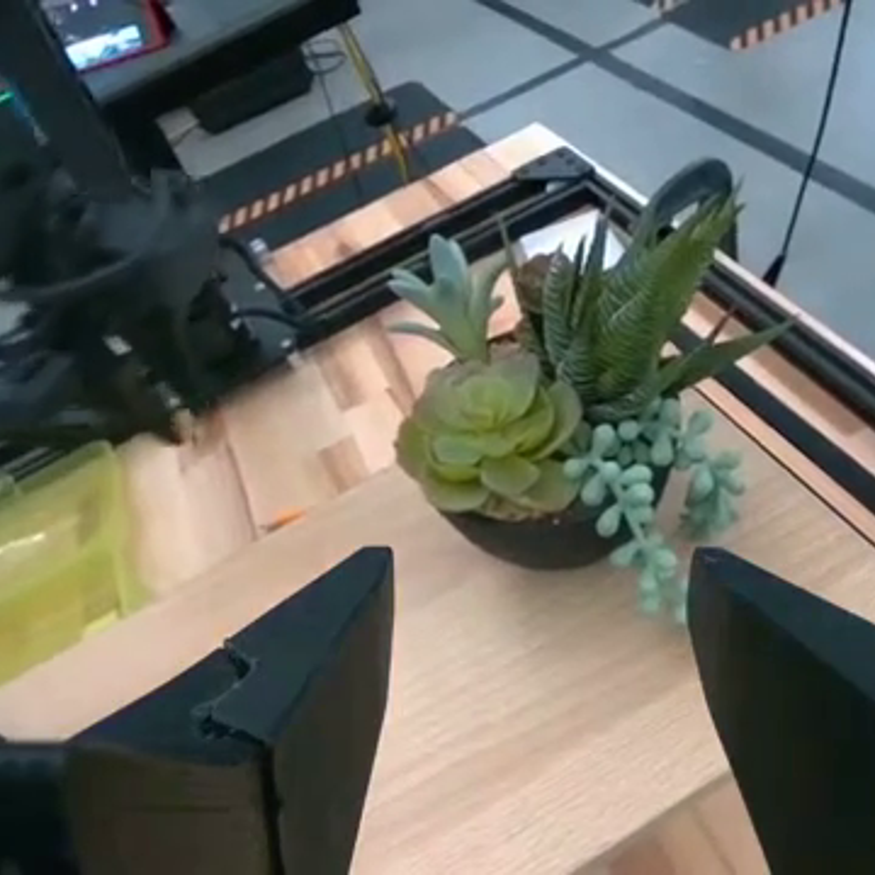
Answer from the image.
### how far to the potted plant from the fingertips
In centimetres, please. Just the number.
16.2

